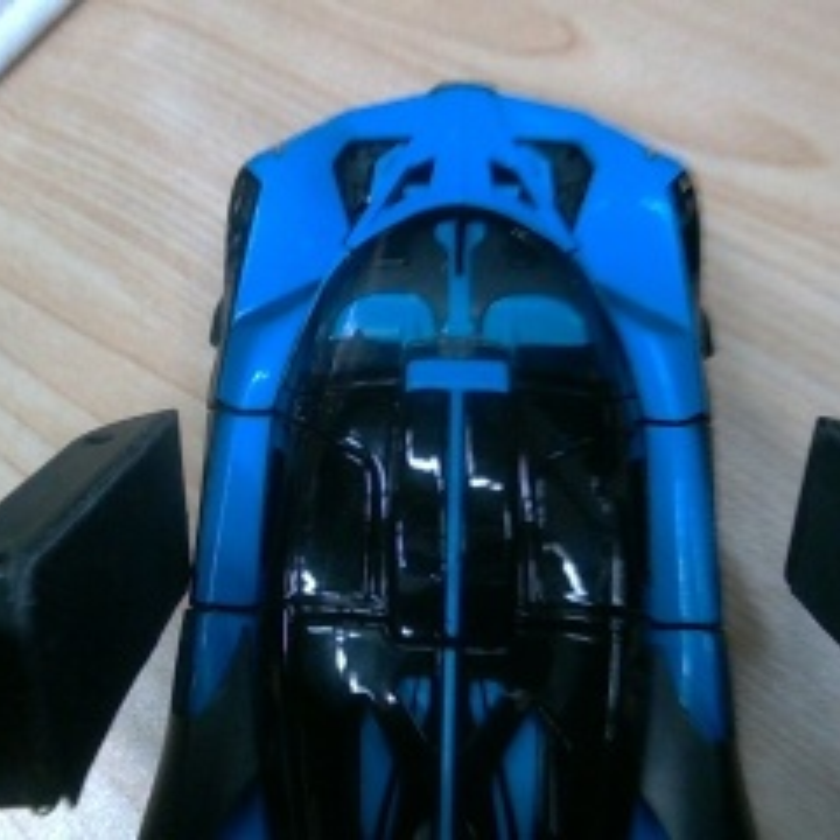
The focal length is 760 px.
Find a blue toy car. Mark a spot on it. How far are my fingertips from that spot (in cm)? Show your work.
Where the fingertips would meet: at (472, 463), depth ≈ 11.2 cm
Blue toy car: at (453, 673), depth ≈ 7.2 cm
Forward = object depth - fingertip depth = 7.2 - 11.2 = -4.0 cm
Right of the fingertips ≈ -0.5 cm
Down from the fingertips ≈ 1.7 cm
Total distance = √(forward² + right² + down²) = √((-4.0)² + (-0.5)² + 1.7²) = 4.4 cm
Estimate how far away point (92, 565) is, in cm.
6.9
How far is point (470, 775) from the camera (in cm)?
6.9
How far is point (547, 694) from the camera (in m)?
0.072
